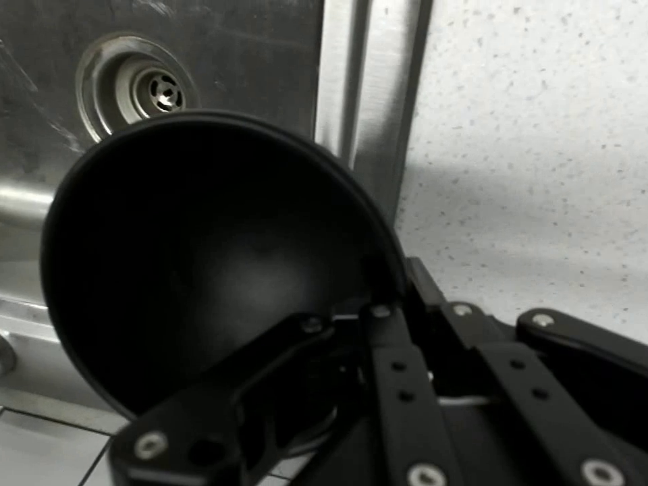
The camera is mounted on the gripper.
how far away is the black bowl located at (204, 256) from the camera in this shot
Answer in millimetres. 197
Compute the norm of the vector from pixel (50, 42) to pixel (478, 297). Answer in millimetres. 390
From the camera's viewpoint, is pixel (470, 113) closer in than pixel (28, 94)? Yes.
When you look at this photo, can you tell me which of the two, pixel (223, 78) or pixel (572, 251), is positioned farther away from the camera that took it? pixel (223, 78)
